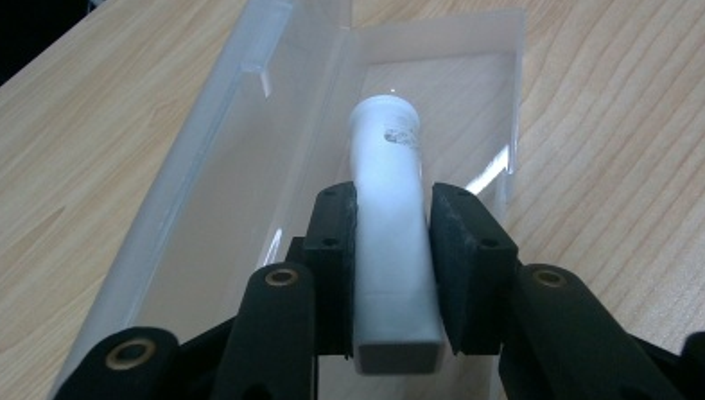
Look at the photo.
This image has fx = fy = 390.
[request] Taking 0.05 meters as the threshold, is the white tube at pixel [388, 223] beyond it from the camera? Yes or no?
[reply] yes
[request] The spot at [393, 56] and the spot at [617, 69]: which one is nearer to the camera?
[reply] The spot at [617, 69] is nearer.
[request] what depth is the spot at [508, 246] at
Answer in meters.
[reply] It's about 0.073 meters away.
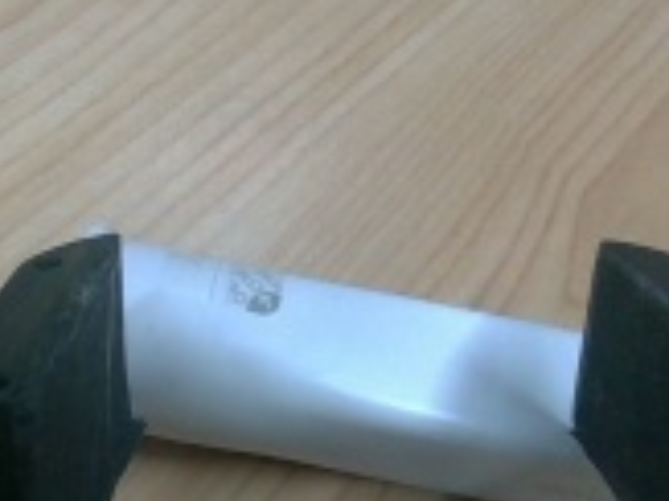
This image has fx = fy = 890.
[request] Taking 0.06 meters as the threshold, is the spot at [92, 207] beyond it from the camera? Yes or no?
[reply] yes
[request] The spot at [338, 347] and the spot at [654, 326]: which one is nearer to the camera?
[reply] The spot at [654, 326] is nearer.
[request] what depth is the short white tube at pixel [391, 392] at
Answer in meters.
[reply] It's about 0.116 meters away.
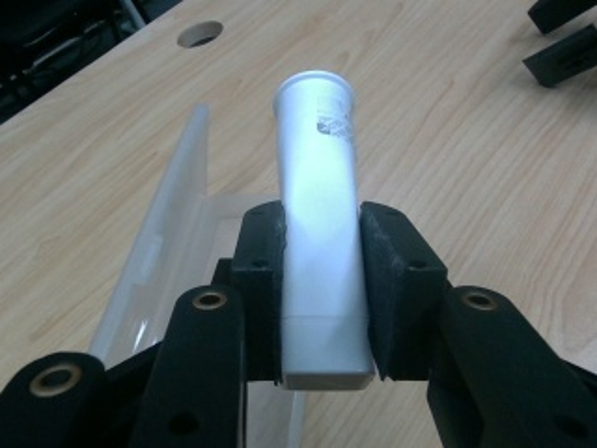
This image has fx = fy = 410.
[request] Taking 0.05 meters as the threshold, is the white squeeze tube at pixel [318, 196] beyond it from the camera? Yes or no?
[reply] yes
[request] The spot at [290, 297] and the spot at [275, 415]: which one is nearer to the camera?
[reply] The spot at [290, 297] is nearer.
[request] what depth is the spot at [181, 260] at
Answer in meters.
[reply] It's about 0.221 meters away.
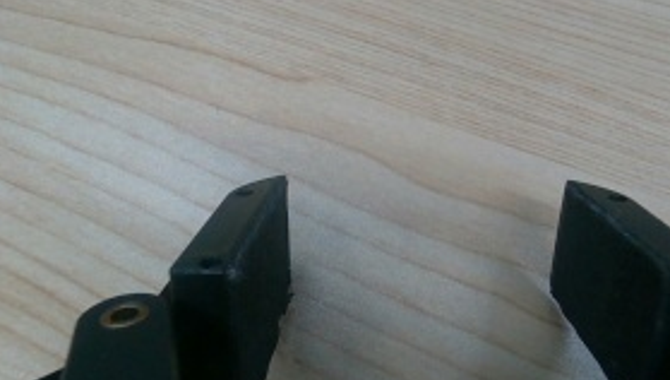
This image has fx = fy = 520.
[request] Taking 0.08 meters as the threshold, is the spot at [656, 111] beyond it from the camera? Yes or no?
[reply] yes
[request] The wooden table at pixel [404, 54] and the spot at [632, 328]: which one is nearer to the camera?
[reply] The spot at [632, 328] is nearer.
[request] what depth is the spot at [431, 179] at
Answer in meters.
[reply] It's about 0.120 meters away.
